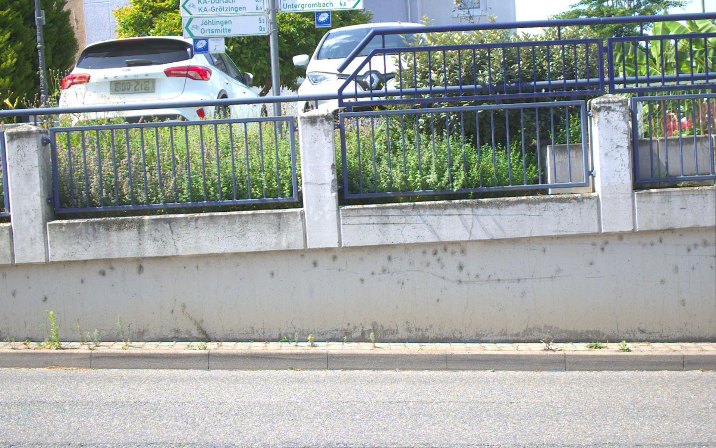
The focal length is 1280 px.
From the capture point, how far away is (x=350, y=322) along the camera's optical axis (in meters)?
11.2

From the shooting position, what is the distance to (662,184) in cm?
1119

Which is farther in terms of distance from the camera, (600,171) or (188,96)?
(188,96)

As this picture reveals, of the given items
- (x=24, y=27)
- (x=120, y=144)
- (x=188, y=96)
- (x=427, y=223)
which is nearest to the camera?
(x=427, y=223)

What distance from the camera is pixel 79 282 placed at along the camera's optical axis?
11275mm

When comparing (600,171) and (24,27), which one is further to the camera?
(24,27)

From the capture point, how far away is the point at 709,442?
784 centimetres

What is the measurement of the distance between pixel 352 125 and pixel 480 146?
1.30 meters

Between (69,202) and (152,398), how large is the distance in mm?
2648

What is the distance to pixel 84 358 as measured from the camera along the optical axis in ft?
35.4

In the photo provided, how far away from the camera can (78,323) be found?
11.3 m

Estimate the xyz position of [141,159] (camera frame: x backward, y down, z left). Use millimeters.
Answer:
(-11912, -550, 2001)

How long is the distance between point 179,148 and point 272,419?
162 inches

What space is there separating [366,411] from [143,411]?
1541 mm

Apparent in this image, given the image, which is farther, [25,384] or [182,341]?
[182,341]

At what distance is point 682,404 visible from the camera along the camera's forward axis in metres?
9.29

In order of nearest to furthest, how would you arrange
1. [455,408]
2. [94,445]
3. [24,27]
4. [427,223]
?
[94,445], [455,408], [427,223], [24,27]

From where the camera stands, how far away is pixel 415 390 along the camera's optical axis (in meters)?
9.77

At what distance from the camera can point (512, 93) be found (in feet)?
37.4

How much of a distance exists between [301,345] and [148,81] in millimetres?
4019

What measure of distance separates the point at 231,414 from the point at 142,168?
3.36 metres

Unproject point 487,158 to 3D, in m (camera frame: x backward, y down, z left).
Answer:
(-11.28, -0.53, -1.17)

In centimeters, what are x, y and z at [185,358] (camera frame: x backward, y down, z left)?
(-1078, 116, 143)
